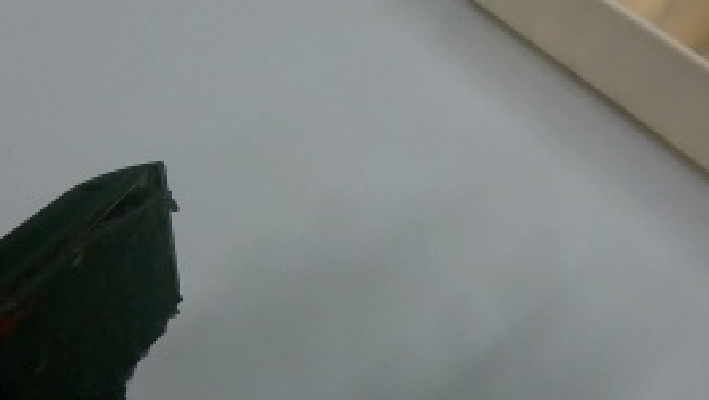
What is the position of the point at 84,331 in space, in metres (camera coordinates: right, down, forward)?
(-0.031, 0.015, 0.072)

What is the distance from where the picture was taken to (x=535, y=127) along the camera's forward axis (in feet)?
0.816

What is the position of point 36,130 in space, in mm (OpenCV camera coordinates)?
(-128, -29, 244)

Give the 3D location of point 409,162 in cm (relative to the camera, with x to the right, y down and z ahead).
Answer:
(2.3, -1.6, 23.8)

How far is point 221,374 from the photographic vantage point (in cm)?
19.2

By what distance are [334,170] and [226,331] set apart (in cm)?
7.4

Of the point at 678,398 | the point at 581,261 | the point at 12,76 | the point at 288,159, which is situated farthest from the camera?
the point at 12,76

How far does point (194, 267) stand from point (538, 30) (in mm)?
177

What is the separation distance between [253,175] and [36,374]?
172mm

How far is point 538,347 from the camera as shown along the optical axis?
0.645 feet

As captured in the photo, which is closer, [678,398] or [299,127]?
[678,398]

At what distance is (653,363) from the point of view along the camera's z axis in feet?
0.635

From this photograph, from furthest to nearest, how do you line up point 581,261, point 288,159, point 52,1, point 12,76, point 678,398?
1. point 52,1
2. point 12,76
3. point 288,159
4. point 581,261
5. point 678,398

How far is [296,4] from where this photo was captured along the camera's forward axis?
0.290 m

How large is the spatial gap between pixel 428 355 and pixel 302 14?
176 millimetres

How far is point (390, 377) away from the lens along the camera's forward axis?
0.192m

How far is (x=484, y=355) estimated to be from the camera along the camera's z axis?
195 mm

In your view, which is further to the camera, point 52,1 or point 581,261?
point 52,1

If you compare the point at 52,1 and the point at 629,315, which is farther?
the point at 52,1

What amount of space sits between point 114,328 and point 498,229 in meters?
0.167

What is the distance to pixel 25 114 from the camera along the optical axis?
0.816 feet

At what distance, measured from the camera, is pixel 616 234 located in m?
0.221

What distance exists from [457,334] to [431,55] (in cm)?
13.6
